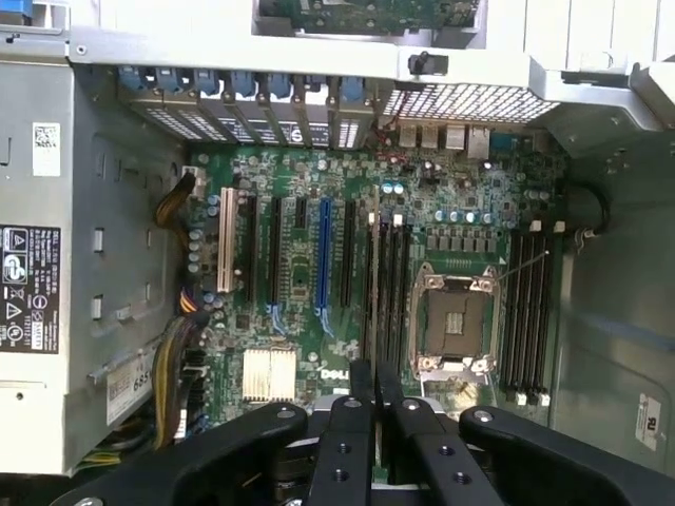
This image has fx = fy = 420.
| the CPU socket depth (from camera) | 362 millimeters |
